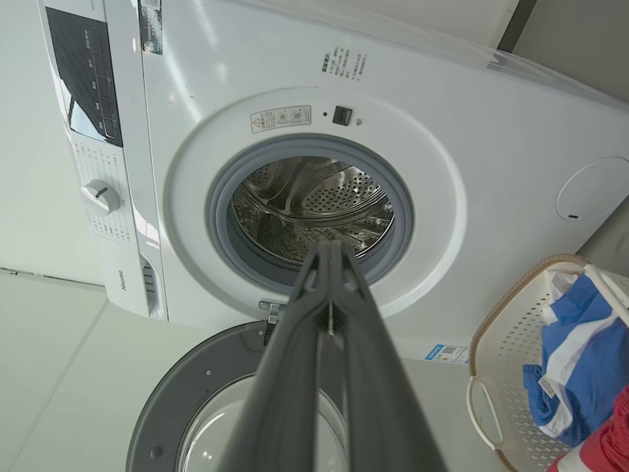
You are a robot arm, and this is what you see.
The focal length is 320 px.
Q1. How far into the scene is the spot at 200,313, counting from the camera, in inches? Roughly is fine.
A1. 26 in or so.

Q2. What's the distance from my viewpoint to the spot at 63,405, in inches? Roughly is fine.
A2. Roughly 44 in from the viewpoint.

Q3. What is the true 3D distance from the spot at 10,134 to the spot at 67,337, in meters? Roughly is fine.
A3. It's about 0.79 m.

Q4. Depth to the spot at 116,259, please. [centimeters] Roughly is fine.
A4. I'd estimate 59 cm.

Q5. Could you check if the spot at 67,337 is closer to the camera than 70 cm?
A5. No

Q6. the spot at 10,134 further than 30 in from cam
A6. Yes

